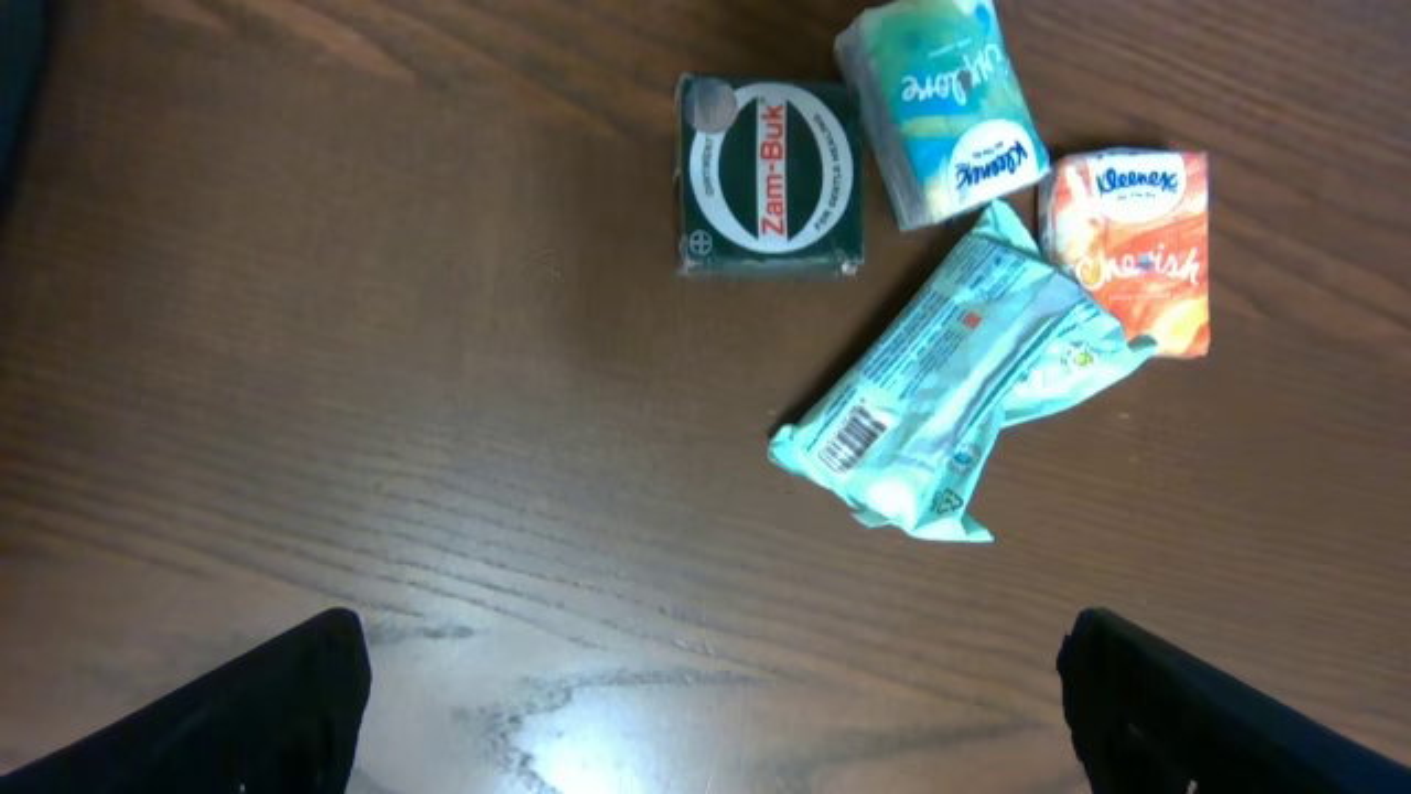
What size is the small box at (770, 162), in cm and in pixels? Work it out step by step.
True span ≈ 6.3 cm
Endpoints: (770, 82), (770, 274)
Apparent span = 274 - 82 = 192 px
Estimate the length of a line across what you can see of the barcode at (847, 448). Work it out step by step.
True span ≈ 2.3 cm
Endpoints: (832, 468), (872, 415)
Apparent span = √((872 - 832)² + (468 - 415)²) = 66 px
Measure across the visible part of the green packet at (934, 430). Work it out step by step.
True span ≈ 10.9 cm
Endpoints: (857, 514), (1075, 280)
Apparent span = √((1075 - 857)² + (514 - 280)²) = 320 px
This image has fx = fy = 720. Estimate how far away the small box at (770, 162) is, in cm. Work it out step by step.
Depth = focal length · true span / apparent span = 720 · 6.3 / 192 = 23.6 cm
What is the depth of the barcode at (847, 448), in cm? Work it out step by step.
Depth = focal length · true span / apparent span = 720 · 2.3 / 66 = 25.1 cm
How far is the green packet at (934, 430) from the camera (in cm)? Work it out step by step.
Depth = focal length · true span / apparent span = 720 · 10.9 / 320 = 24.5 cm
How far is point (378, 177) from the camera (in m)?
0.244
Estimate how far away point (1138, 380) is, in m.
0.286
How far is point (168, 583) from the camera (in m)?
0.239
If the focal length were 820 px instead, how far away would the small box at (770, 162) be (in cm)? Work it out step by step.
Depth = focal length · true span / apparent span = 820 · 6.3 / 192 = 26.9 cm
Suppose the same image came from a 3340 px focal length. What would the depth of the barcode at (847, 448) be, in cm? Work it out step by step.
Depth = focal length · true span / apparent span = 3340 · 2.3 / 66 = 116.4 cm
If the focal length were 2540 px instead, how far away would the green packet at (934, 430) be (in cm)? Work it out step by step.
Depth = focal length · true span / apparent span = 2540 · 10.9 / 320 = 86.5 cm
